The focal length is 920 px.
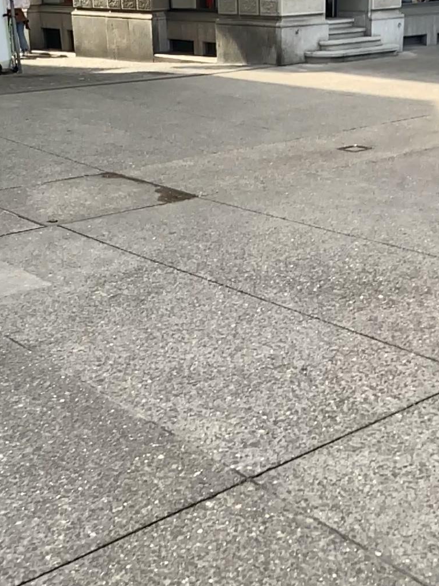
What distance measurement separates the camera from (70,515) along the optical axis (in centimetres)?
263

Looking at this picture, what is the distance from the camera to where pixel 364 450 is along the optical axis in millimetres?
2873

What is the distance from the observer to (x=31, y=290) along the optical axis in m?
4.57

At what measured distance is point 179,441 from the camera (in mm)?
3011

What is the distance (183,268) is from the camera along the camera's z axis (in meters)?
4.76

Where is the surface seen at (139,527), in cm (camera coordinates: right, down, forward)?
(-22, 65, 255)

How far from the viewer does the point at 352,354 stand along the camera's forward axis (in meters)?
3.58

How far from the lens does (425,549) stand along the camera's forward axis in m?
2.36

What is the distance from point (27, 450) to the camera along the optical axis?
301 cm

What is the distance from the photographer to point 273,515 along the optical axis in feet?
8.41
